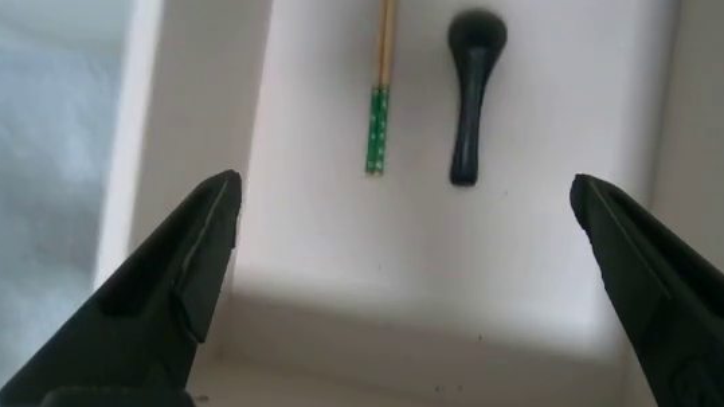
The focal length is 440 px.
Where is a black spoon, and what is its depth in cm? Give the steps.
Position in the image: (478, 30)
Opposite edges: (477, 10), (477, 176)
Apparent size = 176 - 10 = 166 px
Physical size ~ 13.9 cm
Depth = focal length * physical size / apparent size = 440 * 13.9 / 166 = 36.8 cm
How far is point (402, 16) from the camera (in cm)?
38.0
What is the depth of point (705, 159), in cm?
27.2
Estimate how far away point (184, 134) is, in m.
0.287
